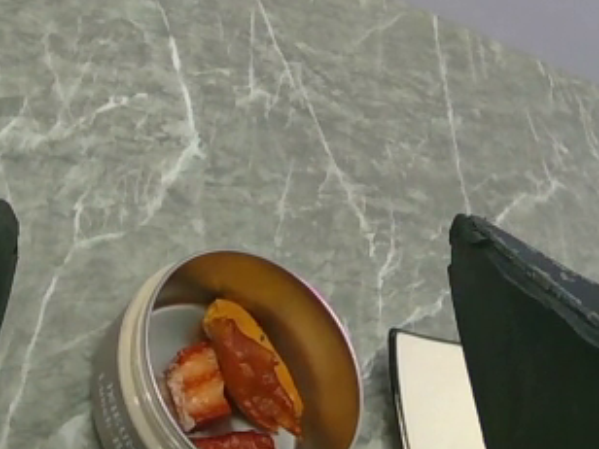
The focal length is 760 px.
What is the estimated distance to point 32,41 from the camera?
43.1 centimetres

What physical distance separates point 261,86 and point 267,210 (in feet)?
0.36

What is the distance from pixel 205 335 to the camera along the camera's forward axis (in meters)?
0.37

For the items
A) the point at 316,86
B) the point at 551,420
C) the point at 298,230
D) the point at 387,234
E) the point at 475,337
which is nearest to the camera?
the point at 551,420

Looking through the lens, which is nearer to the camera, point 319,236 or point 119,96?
point 119,96

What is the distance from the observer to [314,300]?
373 millimetres

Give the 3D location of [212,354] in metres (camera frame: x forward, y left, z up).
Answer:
(0.354, 0.040, -0.059)

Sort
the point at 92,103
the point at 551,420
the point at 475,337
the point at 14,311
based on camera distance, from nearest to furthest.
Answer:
1. the point at 551,420
2. the point at 475,337
3. the point at 14,311
4. the point at 92,103

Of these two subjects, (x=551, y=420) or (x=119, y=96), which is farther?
(x=119, y=96)

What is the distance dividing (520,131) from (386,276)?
0.30 meters

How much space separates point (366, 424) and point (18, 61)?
0.911 feet

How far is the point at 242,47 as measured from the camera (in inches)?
21.47

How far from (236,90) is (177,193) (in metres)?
0.11

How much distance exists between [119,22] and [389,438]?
0.992 ft

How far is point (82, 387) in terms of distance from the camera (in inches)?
13.37

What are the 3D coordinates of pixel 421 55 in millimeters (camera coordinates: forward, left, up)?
(698, -112, 157)

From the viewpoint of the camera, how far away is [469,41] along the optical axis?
0.78 meters

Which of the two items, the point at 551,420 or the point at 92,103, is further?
the point at 92,103

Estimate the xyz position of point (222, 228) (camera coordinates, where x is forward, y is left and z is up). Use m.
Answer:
(0.439, 0.044, -0.002)

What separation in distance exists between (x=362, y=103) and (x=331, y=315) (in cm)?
26.6

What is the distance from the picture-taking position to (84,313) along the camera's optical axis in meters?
0.36

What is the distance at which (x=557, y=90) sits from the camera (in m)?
0.83

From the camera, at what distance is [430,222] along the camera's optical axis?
56.0 cm
